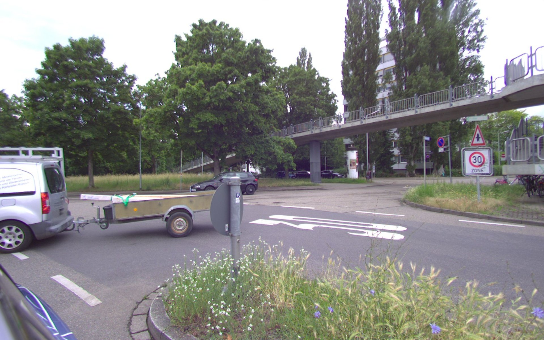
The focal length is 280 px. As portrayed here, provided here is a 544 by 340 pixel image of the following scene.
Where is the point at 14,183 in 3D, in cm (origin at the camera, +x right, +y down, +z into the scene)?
(-474, 27, 529)

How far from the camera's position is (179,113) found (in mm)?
20403

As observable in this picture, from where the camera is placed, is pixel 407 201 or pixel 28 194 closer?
pixel 28 194

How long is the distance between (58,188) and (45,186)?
8.9 inches

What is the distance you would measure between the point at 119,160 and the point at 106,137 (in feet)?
7.69

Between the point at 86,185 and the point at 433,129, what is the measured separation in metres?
42.6

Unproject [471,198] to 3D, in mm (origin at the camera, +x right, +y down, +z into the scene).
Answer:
(7255, 1019, 10072)

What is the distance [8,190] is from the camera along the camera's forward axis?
17.2 feet

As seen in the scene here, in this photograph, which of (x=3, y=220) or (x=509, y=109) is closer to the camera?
(x=3, y=220)

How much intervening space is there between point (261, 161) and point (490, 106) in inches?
640

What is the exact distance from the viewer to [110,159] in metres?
23.6

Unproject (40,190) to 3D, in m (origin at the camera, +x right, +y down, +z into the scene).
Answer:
(-4.41, 0.41, 5.48)

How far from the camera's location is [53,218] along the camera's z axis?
549 centimetres

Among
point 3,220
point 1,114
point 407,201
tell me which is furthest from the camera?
point 1,114

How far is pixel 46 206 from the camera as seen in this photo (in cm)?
542

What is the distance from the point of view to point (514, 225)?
705 centimetres

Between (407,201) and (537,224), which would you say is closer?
(537,224)

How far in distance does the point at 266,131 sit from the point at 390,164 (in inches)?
1305

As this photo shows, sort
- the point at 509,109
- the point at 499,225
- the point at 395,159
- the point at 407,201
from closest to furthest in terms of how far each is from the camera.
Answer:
the point at 499,225 < the point at 407,201 < the point at 509,109 < the point at 395,159

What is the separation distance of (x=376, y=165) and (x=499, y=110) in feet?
114

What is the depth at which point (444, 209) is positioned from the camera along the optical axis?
9.80 m

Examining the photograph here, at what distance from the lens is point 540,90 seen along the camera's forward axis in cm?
998

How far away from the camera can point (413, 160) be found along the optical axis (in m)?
43.7
